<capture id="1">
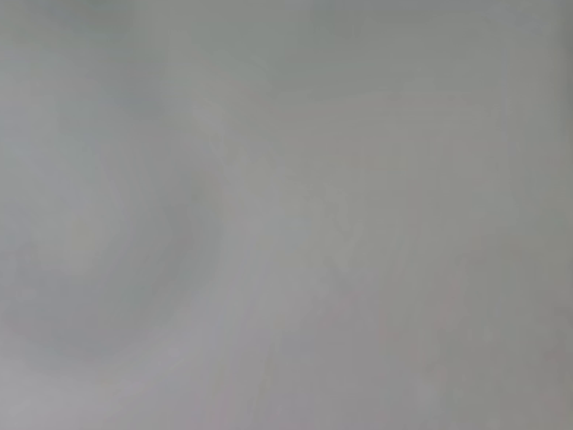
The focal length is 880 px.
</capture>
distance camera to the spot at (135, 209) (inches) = 9.7
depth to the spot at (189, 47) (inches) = 10.2
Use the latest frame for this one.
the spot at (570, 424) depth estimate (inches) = 8.4
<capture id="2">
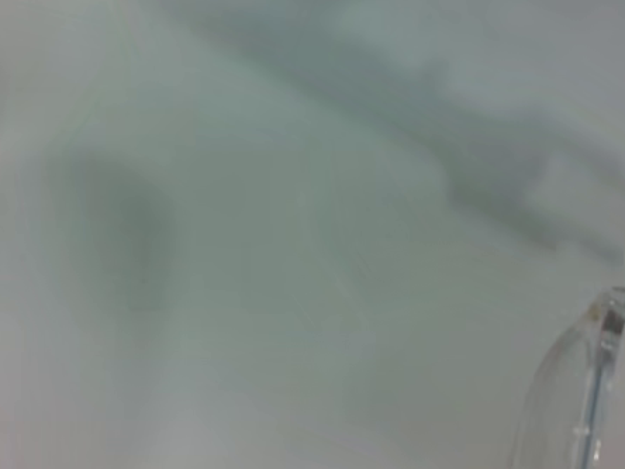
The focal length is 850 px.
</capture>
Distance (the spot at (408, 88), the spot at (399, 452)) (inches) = 8.2
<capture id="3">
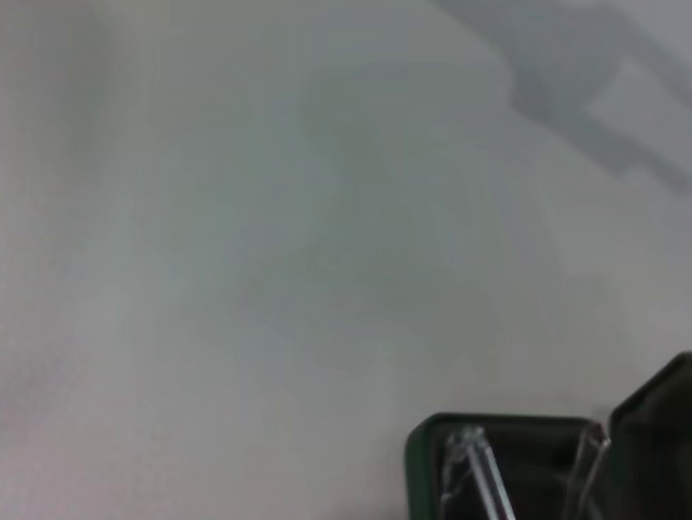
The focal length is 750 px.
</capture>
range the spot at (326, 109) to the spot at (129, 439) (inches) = 5.7
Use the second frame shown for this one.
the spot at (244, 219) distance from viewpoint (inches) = 14.2
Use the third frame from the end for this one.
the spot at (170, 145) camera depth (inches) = 9.9
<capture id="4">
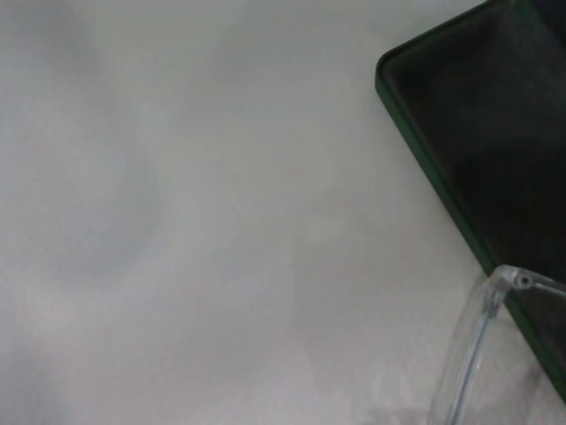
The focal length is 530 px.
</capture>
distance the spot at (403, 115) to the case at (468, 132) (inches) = 1.0
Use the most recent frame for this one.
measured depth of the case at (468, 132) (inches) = 8.6
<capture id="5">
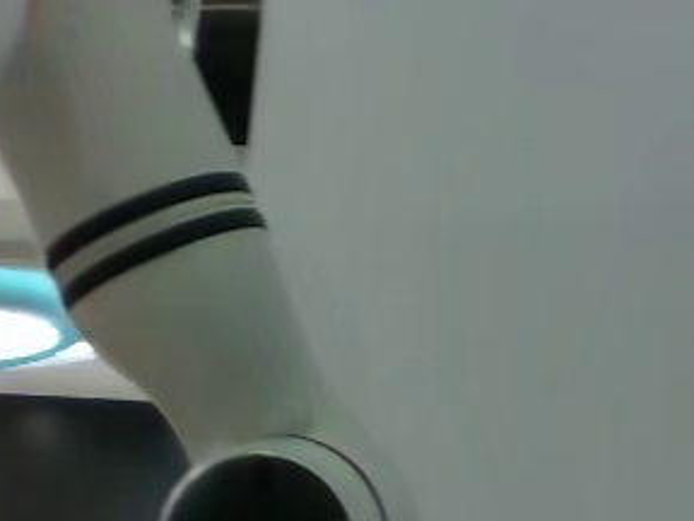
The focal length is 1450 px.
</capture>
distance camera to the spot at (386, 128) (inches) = 31.3
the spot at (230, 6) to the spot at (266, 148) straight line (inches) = 117.6
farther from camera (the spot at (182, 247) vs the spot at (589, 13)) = spot at (589, 13)
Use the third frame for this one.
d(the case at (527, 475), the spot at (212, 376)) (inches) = 3.9
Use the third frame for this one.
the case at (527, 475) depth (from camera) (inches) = 9.1
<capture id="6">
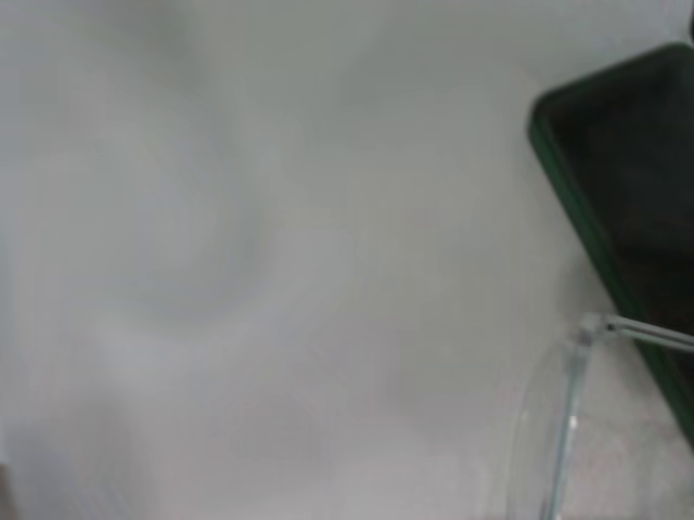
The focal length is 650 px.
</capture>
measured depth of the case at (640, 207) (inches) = 9.2
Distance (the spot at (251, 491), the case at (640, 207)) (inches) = 6.7
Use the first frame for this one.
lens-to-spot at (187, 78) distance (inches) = 10.1
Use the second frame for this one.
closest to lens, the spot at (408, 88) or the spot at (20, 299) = spot at (20, 299)
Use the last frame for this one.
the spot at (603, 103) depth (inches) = 9.6
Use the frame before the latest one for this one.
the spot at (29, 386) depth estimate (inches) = 222.7
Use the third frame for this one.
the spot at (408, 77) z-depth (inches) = 12.4
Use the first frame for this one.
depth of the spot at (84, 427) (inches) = 9.1
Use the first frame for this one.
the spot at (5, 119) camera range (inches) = 10.3
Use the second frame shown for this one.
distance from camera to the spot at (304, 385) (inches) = 12.4
